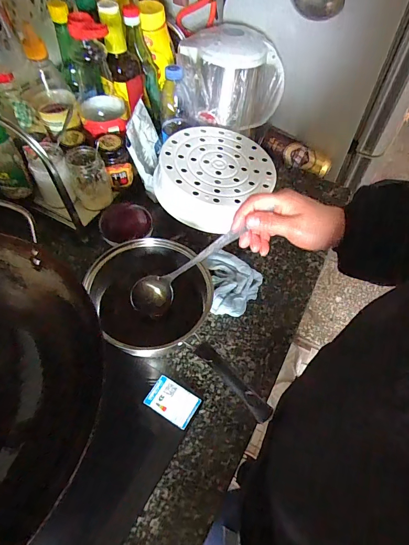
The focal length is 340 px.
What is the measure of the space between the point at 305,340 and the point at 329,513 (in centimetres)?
124.9

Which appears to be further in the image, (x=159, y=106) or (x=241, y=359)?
(x=159, y=106)

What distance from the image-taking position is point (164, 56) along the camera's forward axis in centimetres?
67.7

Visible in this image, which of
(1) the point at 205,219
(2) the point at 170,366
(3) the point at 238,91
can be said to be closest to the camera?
(2) the point at 170,366

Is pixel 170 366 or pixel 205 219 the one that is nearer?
pixel 170 366

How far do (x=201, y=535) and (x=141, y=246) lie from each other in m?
0.39

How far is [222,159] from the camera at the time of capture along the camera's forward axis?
62.9 centimetres

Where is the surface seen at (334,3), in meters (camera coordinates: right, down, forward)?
(0.225, -0.465, 0.586)

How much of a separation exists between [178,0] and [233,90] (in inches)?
9.57

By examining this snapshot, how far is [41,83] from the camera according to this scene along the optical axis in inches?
23.90

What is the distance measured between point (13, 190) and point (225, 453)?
1.834ft

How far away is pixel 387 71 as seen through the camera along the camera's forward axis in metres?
0.66

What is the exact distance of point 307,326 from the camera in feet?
4.69

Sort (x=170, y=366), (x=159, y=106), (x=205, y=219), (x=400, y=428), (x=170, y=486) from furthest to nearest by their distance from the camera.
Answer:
(x=159, y=106) > (x=205, y=219) > (x=170, y=366) > (x=170, y=486) > (x=400, y=428)

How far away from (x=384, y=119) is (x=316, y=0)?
29.3 cm

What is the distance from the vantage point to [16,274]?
0.45m

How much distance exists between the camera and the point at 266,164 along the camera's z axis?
2.120 feet

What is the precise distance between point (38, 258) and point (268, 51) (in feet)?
1.88

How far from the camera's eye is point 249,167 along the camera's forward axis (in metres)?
0.64

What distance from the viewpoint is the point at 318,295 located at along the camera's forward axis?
1531 mm

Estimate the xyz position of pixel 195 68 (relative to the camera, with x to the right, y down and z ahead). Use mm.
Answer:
(-16, -386, 642)

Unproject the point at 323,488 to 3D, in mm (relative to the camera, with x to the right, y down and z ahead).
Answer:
(79, 143, 224)

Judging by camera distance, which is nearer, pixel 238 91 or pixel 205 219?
pixel 205 219
